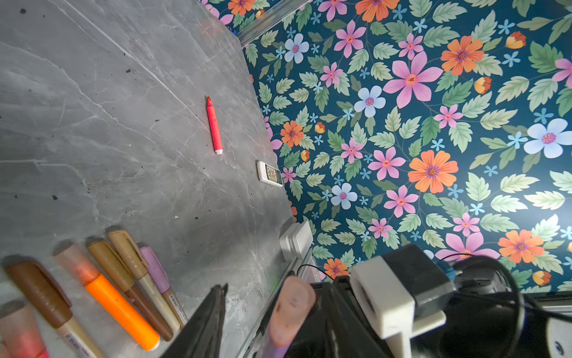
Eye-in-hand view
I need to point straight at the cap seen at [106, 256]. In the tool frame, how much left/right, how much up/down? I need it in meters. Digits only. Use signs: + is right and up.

[-0.171, -0.067]

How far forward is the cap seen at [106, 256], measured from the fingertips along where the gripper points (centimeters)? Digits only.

8.5

